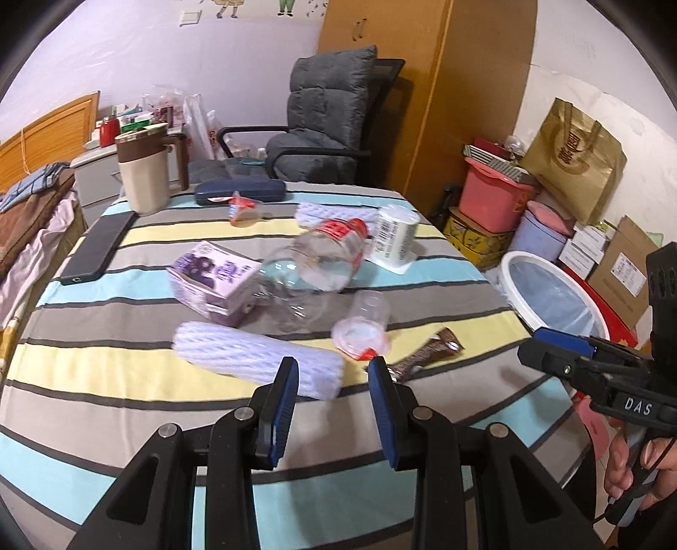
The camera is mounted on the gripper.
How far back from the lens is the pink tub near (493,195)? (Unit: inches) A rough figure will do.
The pink tub near (493,195) sits about 27 in away.
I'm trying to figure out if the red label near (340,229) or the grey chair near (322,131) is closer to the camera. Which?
The closer one is the red label.
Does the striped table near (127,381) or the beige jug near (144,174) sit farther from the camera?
The beige jug is the more distant one.
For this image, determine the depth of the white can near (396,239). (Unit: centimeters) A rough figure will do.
Close to 27 cm.
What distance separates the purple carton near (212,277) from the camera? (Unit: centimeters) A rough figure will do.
Approximately 19 cm.
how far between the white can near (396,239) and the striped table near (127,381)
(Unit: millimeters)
Looks like 286 mm.
